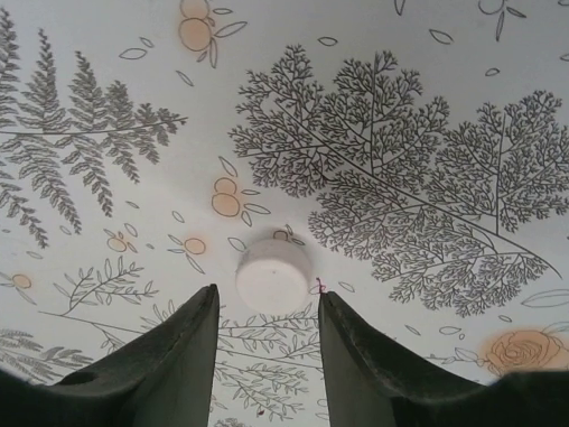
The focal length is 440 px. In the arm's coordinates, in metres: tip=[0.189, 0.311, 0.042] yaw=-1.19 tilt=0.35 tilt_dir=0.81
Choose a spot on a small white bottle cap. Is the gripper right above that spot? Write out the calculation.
Small white bottle cap: pixel (274, 269)
Spot straight below the gripper: (277, 260)
Error right in the image ~ 0.000 m
Error up in the image ~ -0.003 m
Image right, in the arm's axes = (cos(yaw), sin(yaw)) = (cos(-1.19), sin(-1.19)) = (0.372, -0.928)
Image up, in the arm's axes = (-sin(yaw), cos(yaw)) = (0.928, 0.372)
Move = error right * image right + error up * image up = 0.000 * (0.372, -0.928) + (-0.003) * (0.928, 0.372) = (-0.003, -0.001) m
New position = tip + move = (0.189, 0.311) + (-0.003, -0.001) = (0.186, 0.310) m
Length of the move = sqrt((-0.003)**2 + (-0.001)**2) = 0.003 m
Lined up (within 0.02 m)? 0.003 < 0.02, so yes
